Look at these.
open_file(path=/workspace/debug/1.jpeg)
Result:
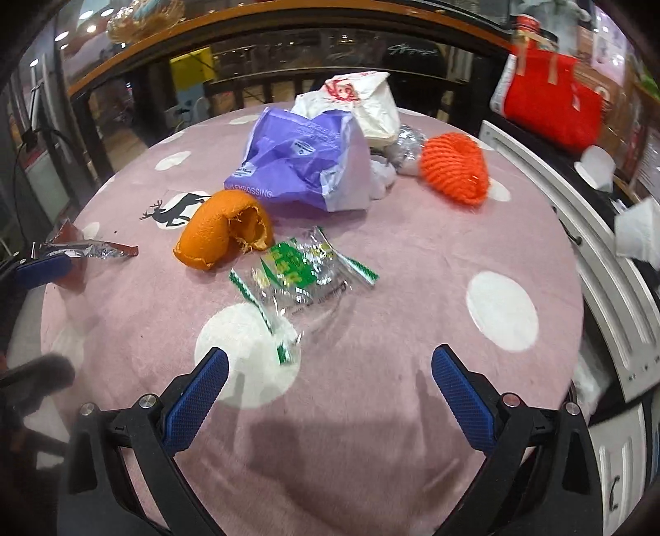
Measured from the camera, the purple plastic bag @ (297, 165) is 7.0 in away.
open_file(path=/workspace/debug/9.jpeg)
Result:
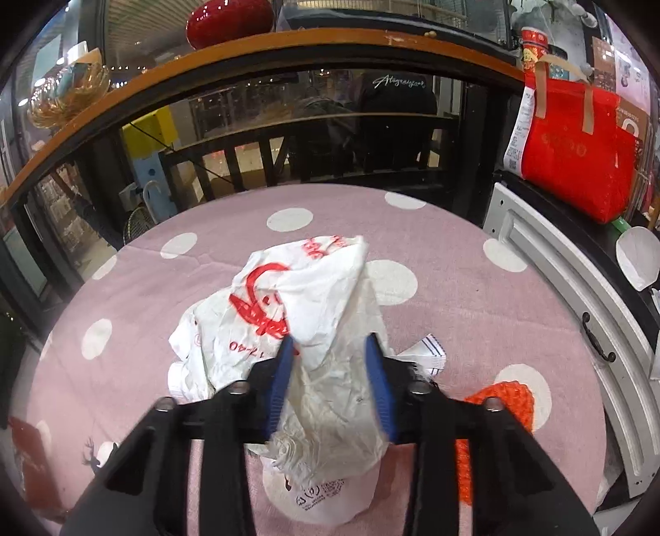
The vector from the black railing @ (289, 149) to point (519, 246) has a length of 33.7 in.
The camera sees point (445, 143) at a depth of 38.1 in.
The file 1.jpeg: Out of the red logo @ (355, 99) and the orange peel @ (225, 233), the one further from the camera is the red logo.
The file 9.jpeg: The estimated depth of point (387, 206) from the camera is 15.0 in.
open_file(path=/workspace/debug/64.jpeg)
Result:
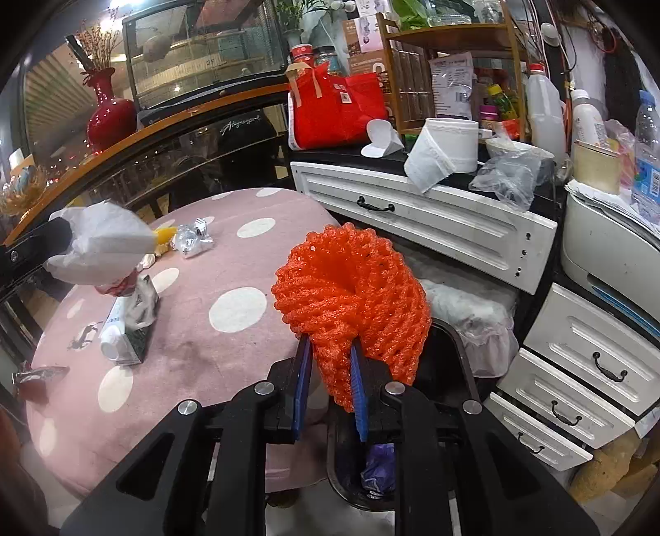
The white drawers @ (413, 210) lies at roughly 19.3 in from the camera.
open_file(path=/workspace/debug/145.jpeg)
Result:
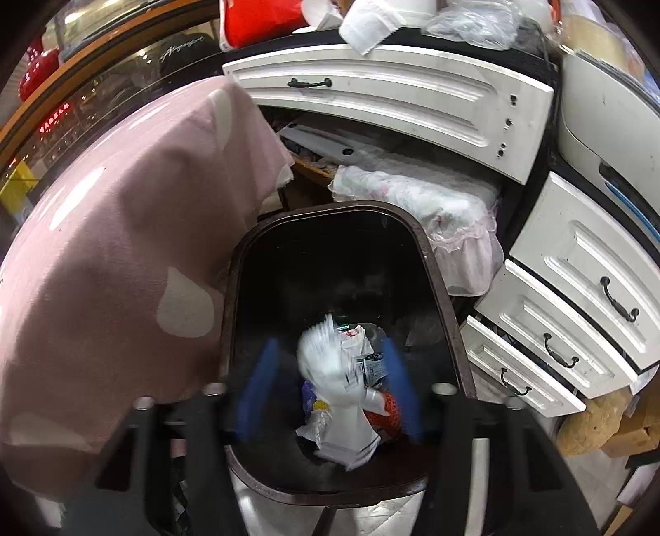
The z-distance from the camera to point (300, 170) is 25.4 in.
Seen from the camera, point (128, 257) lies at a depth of 4.0 in.
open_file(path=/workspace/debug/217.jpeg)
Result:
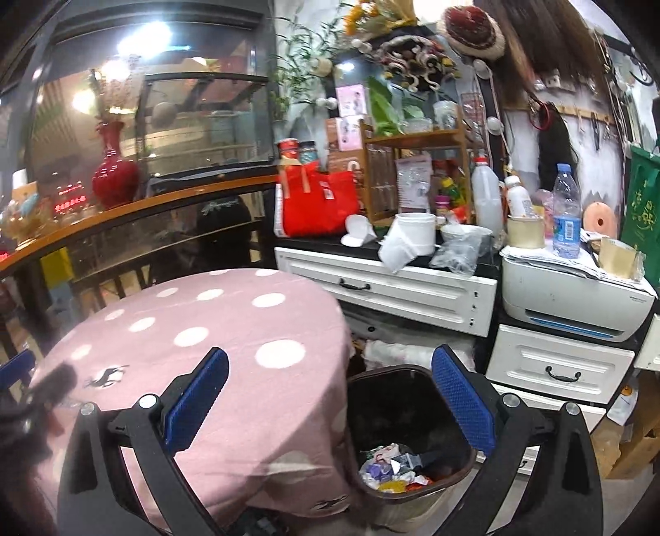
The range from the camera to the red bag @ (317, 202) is 31.2 in.
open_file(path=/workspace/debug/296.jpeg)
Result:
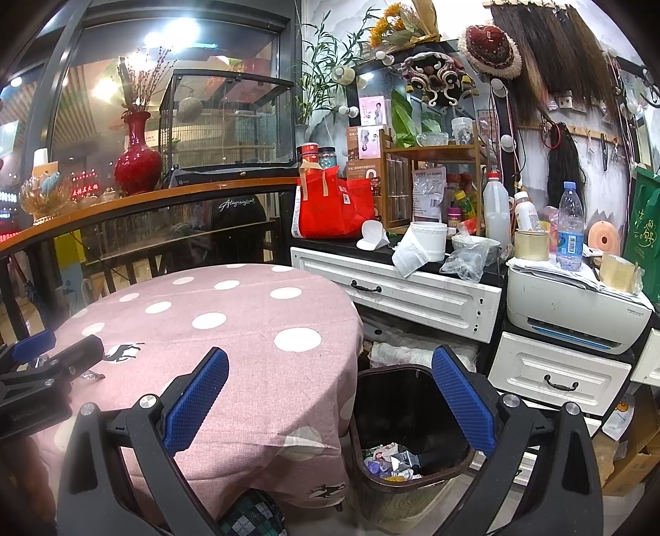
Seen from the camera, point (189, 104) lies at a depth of 30.5 in.
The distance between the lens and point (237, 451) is 7.1 in.
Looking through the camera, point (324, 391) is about 10.4 in away.
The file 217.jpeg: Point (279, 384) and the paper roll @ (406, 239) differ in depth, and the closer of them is point (279, 384).
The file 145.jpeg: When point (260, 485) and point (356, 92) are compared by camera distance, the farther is point (356, 92).
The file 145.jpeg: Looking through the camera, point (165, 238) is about 5.3 in away.
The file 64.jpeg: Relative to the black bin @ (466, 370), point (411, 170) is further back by 4.6 in.
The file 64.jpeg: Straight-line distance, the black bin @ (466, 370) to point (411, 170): 14.0 in.
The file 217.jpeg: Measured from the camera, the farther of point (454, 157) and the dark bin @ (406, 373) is point (454, 157).
